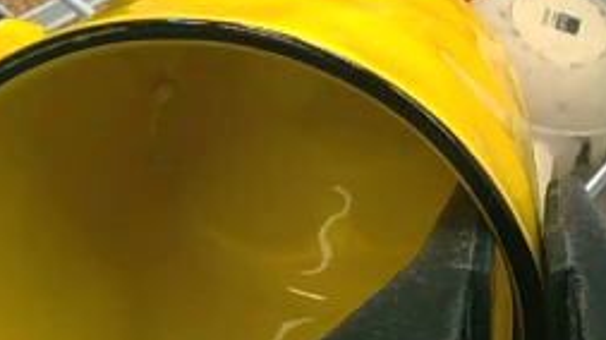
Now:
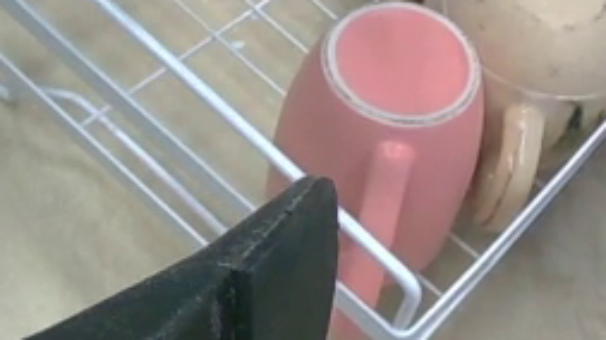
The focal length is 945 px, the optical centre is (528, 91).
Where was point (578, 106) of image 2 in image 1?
[586, 141]
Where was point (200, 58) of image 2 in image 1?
hidden
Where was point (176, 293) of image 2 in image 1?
on the gripper
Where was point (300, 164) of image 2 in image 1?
hidden
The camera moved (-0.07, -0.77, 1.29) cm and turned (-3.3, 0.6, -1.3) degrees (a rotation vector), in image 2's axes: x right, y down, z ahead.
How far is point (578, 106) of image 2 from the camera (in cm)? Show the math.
Same point in image 1: (586, 141)
Lens distortion: small
With the camera's turn undone = (586, 141) rotated by (3.3, -0.6, 1.3) degrees = (575, 88)
Disparity in y = 88 - 106 = -18 px
Pixels from centre = 88 - 91 = -3 px
Depth = (focal length × move down - pixels from centre × move ahead) / disparity = (945 × (-0.77) - (-3) × 1.29) / (-18) = (-727.65 - (-3.87)) / (-18) = -723.78 / (-18) = 40.2 cm
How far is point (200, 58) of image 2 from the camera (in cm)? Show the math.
Same point in image 1: hidden, so can't triangulate
Estimated depth ≈ 48.9 cm
